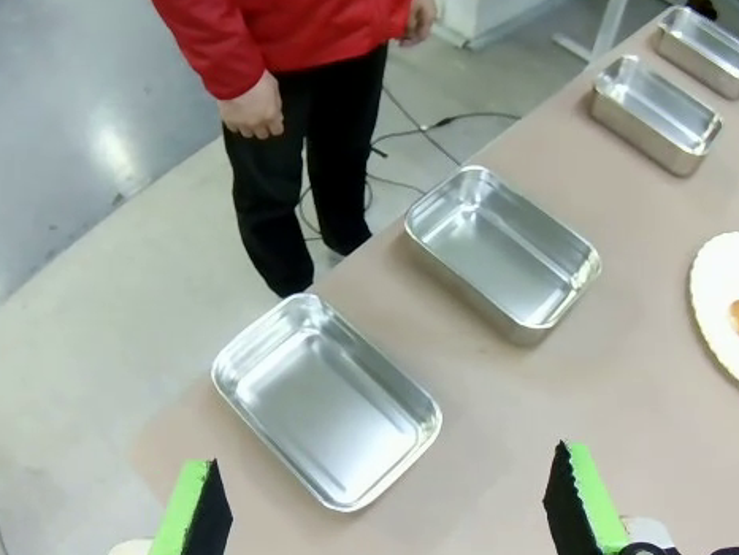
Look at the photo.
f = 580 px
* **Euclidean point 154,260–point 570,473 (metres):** 1.704
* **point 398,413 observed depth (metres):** 0.515
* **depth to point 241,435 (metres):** 0.505
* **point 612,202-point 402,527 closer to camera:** point 402,527
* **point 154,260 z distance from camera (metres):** 1.671
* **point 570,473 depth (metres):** 0.120
